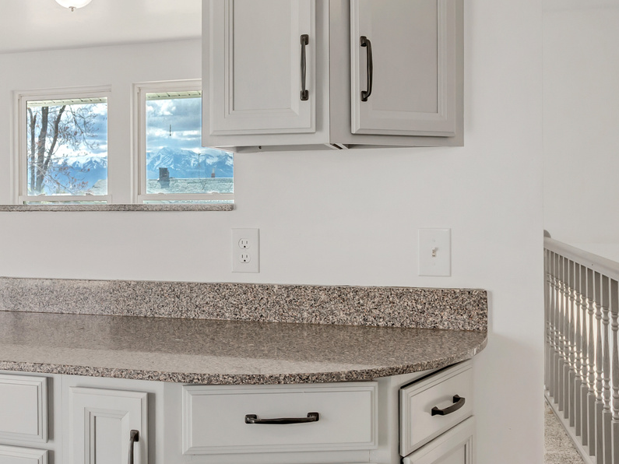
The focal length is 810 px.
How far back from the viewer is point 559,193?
5569 millimetres

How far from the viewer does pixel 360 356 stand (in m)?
1.84

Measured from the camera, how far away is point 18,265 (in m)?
2.46

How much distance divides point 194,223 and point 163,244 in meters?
0.12

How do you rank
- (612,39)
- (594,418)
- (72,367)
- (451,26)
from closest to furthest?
1. (72,367)
2. (451,26)
3. (594,418)
4. (612,39)

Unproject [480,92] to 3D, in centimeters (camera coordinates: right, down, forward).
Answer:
(42, -36, 217)

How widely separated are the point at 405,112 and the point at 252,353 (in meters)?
0.69

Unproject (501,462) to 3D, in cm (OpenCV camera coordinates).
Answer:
(47, 58, 220)

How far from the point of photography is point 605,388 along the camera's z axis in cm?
349

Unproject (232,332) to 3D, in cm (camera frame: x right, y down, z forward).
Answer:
(-21, 26, 213)

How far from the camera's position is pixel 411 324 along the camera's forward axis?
222 cm

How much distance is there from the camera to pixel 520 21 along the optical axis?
2153 millimetres

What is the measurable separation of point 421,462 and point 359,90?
33.5 inches

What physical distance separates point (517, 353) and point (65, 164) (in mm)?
5136

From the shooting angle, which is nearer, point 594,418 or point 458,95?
point 458,95

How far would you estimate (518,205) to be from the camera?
2.18m

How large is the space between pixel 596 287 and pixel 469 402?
5.57 ft

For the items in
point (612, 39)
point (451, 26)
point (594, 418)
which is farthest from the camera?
point (612, 39)

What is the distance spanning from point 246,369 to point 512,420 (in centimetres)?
82

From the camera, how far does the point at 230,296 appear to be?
230cm

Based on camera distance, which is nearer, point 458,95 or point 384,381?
point 384,381

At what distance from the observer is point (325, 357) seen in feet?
5.96
